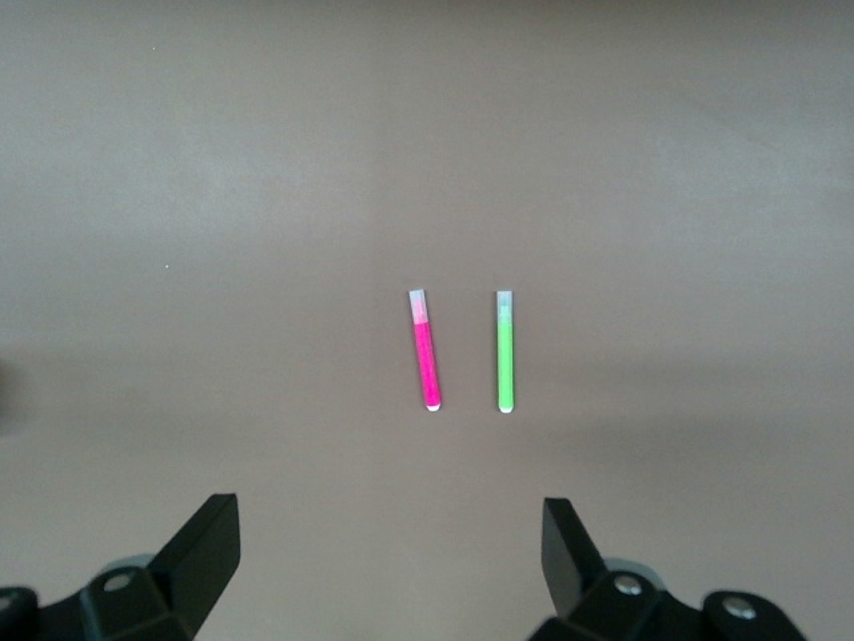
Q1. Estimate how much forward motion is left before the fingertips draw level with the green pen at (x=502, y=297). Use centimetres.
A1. 39

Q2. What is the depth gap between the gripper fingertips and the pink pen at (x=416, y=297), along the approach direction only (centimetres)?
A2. 39

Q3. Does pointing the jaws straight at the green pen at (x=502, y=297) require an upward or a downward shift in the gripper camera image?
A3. up

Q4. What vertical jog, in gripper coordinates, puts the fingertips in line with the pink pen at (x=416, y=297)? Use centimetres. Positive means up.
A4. 4

